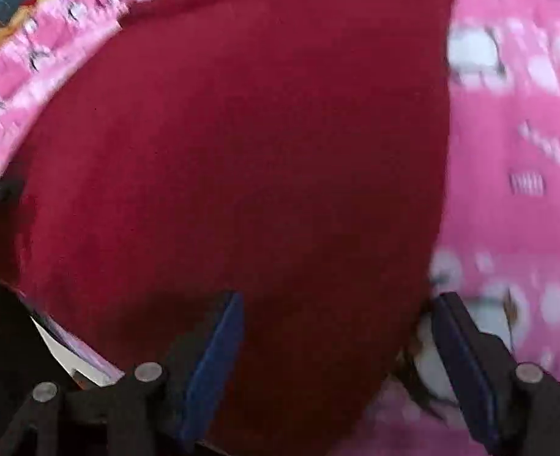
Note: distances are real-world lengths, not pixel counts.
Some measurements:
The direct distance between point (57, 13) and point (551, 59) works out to 851 mm.
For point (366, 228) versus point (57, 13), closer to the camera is point (366, 228).
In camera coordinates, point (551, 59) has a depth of 128 mm.
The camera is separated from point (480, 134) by 129 mm.
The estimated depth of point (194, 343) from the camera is 91 mm.
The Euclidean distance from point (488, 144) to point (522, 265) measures 50 mm.
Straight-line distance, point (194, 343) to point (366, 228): 73 mm.
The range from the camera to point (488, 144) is 125 mm.
